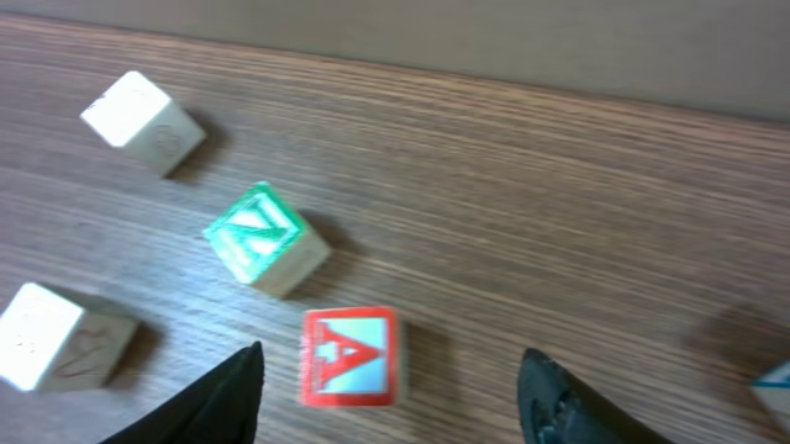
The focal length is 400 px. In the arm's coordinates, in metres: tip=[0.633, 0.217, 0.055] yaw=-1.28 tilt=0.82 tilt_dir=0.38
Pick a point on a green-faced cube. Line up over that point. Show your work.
Green-faced cube: pixel (269, 247)
Where the gripper would land: (400, 371)
Gap right in the image ≈ -0.046 m
Gap up in the image ≈ 0.041 m
Image right, in the arm's axes = (cos(yaw), sin(yaw)) = (cos(-1.28), sin(-1.28)) = (0.287, -0.958)
Image up, in the arm's axes = (-sin(yaw), cos(yaw)) = (0.958, 0.287)
Move = gap right · image right + gap up · image up = -0.046 · (0.287, -0.958) + 0.041 · (0.958, 0.287) = (0.026, 0.056) m
Target = tip + move = (0.633, 0.217) + (0.026, 0.056) = (0.659, 0.273) m
Length of the move = √(0.026² + 0.056²) = 0.062 m
Already lined up (within 0.02 m)? 0.062 ≥ 0.02, so no
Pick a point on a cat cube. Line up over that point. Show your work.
Cat cube: pixel (352, 370)
Where the gripper would land: (400, 371)
Gap right in the image ≈ -0.015 m
Gap up in the image ≈ 0.000 m
Image right, in the arm's axes = (cos(yaw), sin(yaw)) = (cos(-1.28), sin(-1.28)) = (0.287, -0.958)
Image up, in the arm's axes = (-sin(yaw), cos(yaw)) = (0.958, 0.287)
Move = gap right · image right + gap up · image up = -0.015 · (0.287, -0.958) + 0.000 · (0.958, 0.287) = (-0.004, 0.014) m
Target = tip + move = (0.633, 0.217) + (-0.004, 0.014) = (0.629, 0.231) m
Length of the move = √((-0.004)² + 0.014²) = 0.015 m
Already lined up (within 0.02 m)? 0.015 < 0.02, so yes
